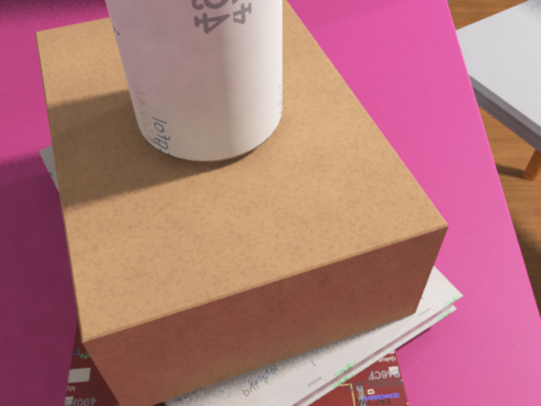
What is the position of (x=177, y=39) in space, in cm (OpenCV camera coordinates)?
(-3.2, -5.6, 18.8)

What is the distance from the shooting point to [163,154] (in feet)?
0.795

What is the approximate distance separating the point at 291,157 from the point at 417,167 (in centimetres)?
15.5

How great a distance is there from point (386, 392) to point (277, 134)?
13.1 centimetres

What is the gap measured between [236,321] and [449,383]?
126 mm

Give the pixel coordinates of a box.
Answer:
(227, 228)

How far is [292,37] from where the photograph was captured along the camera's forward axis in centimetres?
29.8

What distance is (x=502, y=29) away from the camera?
0.736 metres

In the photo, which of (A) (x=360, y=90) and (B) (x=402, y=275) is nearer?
(B) (x=402, y=275)

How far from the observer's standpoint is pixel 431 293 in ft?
0.910

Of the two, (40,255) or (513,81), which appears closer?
(40,255)

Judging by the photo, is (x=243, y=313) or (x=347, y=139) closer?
(x=243, y=313)

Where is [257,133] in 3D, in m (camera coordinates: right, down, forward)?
(-0.006, -0.029, 0.232)

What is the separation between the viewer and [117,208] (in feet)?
0.731

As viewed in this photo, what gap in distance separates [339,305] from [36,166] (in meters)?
0.243

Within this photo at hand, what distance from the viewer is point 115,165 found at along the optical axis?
0.238 metres

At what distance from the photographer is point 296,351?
0.831 feet

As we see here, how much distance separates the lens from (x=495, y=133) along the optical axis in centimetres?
127.3
